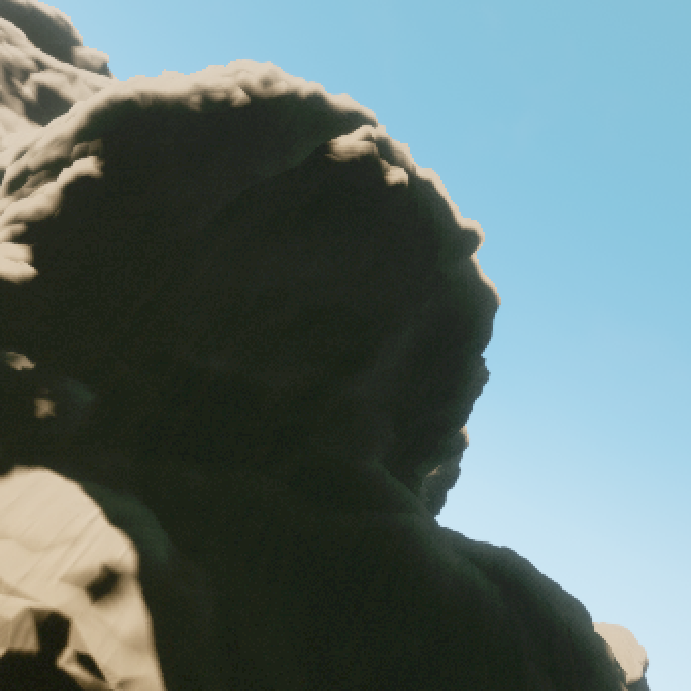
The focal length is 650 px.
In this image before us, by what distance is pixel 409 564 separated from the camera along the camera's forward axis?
35.8 metres

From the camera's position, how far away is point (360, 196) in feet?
108

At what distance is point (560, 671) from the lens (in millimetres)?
35991

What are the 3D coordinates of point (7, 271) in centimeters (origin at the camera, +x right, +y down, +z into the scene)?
(-1402, -316, 2732)

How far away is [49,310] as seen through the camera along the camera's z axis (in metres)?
29.1

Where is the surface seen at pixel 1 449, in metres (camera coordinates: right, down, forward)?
(-12.63, 3.73, 24.64)

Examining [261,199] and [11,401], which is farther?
[261,199]

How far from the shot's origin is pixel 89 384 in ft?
98.5

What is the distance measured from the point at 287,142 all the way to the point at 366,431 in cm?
1705

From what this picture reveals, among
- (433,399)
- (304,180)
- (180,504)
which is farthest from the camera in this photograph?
(433,399)

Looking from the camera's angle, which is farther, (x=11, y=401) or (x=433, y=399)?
(x=433, y=399)

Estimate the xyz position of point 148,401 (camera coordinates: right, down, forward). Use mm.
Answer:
(-9379, 2543, 31607)

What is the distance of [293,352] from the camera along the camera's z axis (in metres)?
35.9

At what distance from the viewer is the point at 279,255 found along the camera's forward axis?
108 feet

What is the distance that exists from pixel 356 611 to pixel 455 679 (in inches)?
233

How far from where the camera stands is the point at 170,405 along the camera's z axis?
32643 mm

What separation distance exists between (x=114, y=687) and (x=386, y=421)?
22.0 m

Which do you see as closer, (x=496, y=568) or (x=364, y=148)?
(x=364, y=148)

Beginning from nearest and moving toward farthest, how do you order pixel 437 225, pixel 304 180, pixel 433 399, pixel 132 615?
1. pixel 132 615
2. pixel 304 180
3. pixel 437 225
4. pixel 433 399

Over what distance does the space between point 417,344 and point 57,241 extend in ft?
77.0

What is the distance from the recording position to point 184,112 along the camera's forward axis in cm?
3219

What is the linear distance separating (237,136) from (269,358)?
11.9 metres

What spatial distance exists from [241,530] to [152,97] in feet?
69.6
